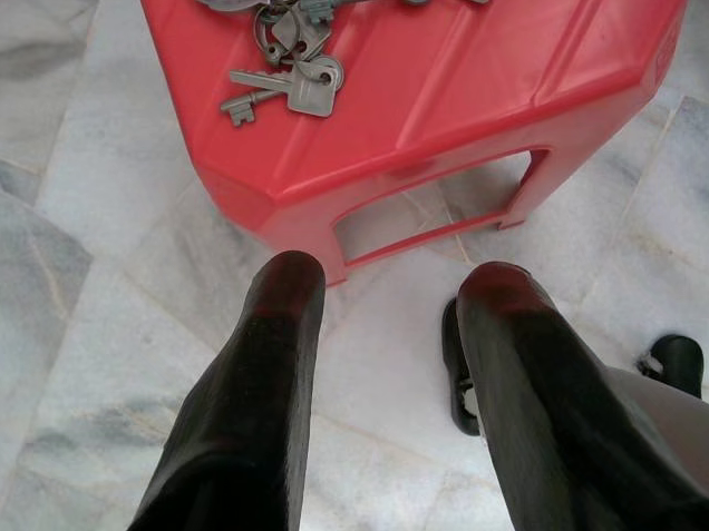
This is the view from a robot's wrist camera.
| the surface at 232,112 distance to camera | 0.22 m |
| the surface at 137,291 distance to camera | 0.69 m |
| the marble floor at 98,331 distance to camera | 0.69 m |
| the surface at 232,94 distance to camera | 0.22 m |
| the surface at 357,141 distance to camera | 0.22 m |
| the surface at 326,178 distance to camera | 0.22 m |
